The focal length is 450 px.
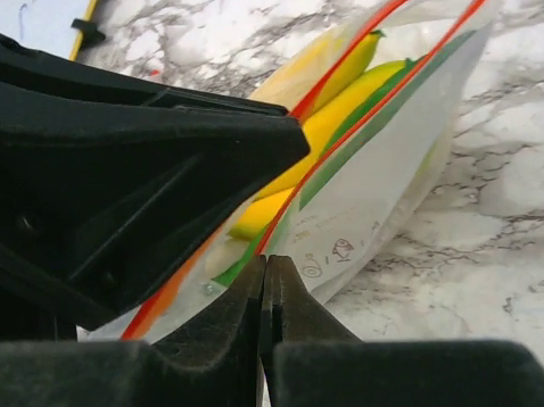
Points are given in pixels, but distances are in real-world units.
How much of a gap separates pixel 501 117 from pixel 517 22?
75mm

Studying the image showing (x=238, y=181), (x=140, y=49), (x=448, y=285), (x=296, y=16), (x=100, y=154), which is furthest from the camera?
(x=140, y=49)

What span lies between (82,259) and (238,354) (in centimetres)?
6.6

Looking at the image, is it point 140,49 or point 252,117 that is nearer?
point 252,117

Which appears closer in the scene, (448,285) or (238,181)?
(238,181)

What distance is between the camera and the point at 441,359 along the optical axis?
0.033 meters

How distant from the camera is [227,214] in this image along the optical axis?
5.56 inches

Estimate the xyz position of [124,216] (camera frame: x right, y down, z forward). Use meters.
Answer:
(-0.040, 0.004, 0.123)

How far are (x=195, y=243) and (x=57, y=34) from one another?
0.554 meters

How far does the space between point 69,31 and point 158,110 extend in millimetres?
552

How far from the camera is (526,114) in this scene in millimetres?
294

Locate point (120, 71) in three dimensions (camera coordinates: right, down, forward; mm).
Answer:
(-187, -163, 558)

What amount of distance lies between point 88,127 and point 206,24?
437 mm

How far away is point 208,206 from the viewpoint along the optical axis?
0.459 feet

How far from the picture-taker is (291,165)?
14.4 cm

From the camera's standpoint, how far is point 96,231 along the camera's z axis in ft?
0.402

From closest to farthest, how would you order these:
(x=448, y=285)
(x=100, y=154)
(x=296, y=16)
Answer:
(x=100, y=154)
(x=448, y=285)
(x=296, y=16)

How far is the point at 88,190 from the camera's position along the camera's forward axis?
11.7cm

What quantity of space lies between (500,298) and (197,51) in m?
0.385

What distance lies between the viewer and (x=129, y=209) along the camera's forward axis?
0.404ft

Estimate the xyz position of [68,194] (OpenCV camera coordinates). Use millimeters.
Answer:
(-52, -2, 116)

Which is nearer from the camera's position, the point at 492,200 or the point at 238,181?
the point at 238,181

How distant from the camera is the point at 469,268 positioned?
285mm
